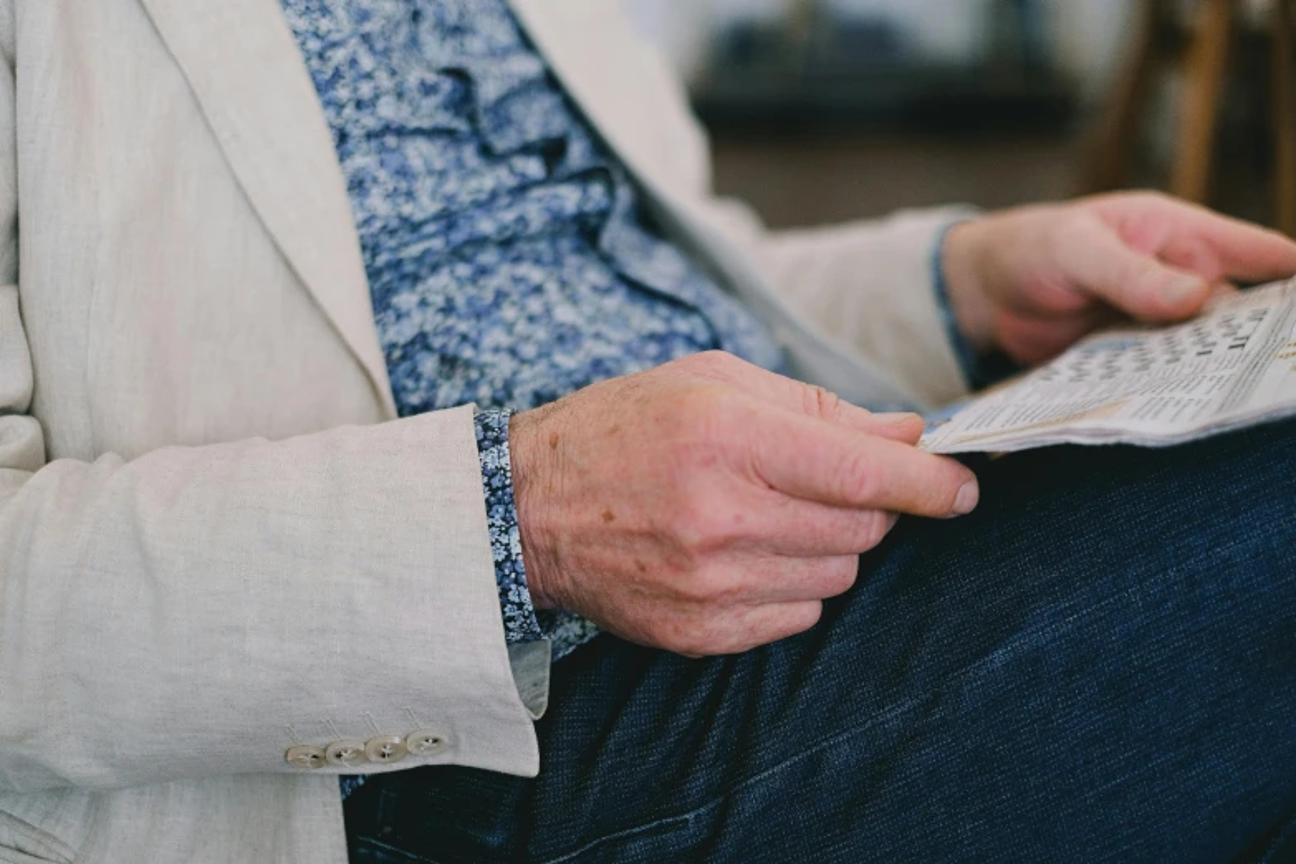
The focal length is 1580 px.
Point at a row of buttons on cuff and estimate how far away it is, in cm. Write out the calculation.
Location: (368, 750)
Opposite edges: (285, 758), (449, 744)
Size in the image = √((449 - 285)² + (758 - 744)²) = 165 px
Actual size ≈ 5.8 cm
Depth = focal length × actual size / size in the image = 1580 × 5.8 / 165 = 55.5 cm
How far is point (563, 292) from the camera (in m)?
0.693
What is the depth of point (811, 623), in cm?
55.6
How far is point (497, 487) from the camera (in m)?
0.548
